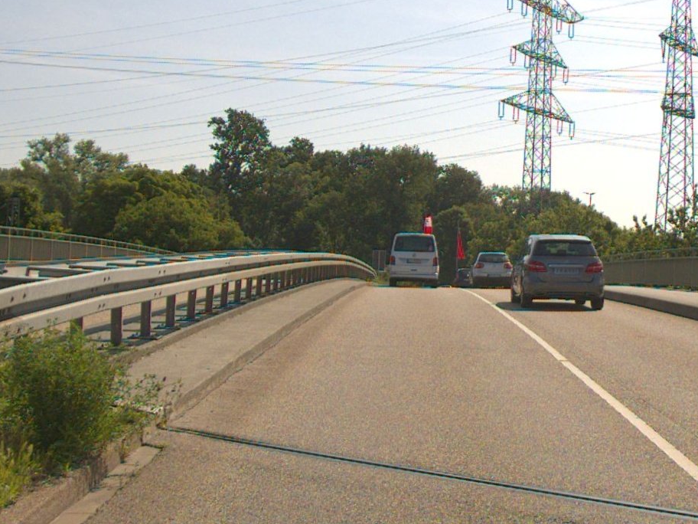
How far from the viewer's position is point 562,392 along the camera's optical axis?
11.0 m

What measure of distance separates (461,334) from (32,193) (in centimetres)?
4637

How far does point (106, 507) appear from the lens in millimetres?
6411

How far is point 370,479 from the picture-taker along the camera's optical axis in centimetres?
711

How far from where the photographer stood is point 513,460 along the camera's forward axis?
7.71m

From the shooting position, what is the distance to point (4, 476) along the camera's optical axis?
19.8 feet

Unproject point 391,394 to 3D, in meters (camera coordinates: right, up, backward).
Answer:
(0.37, -1.08, -10.63)

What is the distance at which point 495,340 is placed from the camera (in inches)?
644

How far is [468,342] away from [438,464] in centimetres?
846

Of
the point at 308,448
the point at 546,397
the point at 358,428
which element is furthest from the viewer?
the point at 546,397

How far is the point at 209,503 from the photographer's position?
6550 mm

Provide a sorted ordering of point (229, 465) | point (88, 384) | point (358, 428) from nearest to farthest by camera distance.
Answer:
1. point (88, 384)
2. point (229, 465)
3. point (358, 428)

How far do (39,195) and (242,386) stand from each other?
51768 millimetres

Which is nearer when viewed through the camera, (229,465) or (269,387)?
(229,465)

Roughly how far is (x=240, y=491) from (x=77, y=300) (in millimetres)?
2612

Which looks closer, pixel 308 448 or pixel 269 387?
pixel 308 448

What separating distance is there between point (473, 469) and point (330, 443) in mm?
1235

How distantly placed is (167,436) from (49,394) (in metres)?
1.65

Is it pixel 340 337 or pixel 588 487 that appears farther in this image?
pixel 340 337

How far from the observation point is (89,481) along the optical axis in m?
6.73

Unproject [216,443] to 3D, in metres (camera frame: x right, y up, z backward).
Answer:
(-0.84, -1.11, -8.08)

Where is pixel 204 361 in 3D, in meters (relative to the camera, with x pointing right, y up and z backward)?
(-1.32, -0.87, -11.58)

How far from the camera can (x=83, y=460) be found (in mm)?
6924
